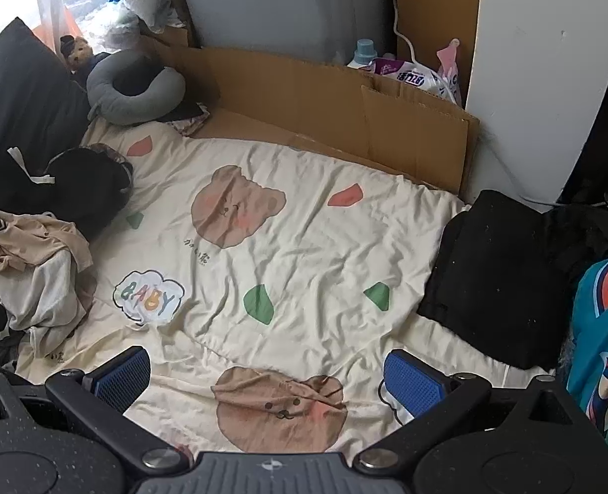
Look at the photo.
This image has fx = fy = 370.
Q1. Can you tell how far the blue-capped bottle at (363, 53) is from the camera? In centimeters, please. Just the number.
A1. 76.7

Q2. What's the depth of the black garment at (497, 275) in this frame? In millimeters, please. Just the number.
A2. 590

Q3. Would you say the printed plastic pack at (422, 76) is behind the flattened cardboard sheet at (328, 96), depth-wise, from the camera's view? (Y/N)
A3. N

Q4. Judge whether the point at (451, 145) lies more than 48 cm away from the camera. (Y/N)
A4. Y

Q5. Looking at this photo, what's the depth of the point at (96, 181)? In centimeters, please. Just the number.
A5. 76.5

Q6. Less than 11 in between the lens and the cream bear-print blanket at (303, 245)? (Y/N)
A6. N

